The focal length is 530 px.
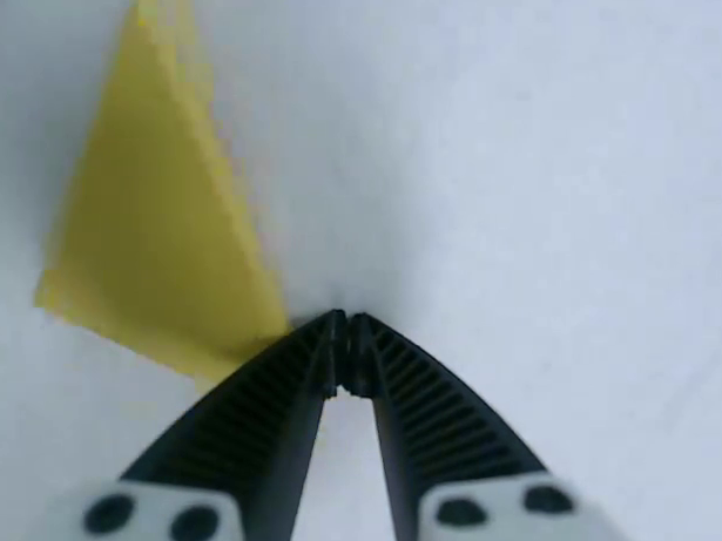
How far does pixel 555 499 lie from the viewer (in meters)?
0.079

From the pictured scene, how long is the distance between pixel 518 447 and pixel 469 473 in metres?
0.010

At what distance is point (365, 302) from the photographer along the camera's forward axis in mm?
130

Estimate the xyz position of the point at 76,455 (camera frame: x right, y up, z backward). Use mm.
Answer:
(-83, -54, -157)

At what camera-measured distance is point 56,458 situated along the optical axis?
159 mm

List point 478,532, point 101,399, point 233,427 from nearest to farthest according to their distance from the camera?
point 478,532
point 233,427
point 101,399

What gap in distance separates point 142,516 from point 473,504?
0.153 ft

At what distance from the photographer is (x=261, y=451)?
9.0 centimetres

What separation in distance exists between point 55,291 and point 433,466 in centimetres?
9.7

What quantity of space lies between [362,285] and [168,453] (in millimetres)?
58

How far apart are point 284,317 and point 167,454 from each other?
0.166ft

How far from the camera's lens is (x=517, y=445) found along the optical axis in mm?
91

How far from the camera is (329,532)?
0.179m

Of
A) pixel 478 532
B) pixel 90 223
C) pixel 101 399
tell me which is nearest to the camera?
pixel 478 532

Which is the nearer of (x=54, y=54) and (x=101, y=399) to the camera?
(x=54, y=54)

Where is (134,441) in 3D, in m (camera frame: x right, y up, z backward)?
(-0.064, -0.048, -0.151)

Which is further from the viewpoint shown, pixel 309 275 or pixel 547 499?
pixel 309 275

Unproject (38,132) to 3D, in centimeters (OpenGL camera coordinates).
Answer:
(-6.4, 2.8, -10.6)

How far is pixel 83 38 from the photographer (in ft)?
0.313

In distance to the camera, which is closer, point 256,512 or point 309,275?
point 256,512

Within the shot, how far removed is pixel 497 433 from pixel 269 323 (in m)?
0.064

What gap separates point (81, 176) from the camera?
0.366 feet

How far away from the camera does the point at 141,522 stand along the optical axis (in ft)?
0.241
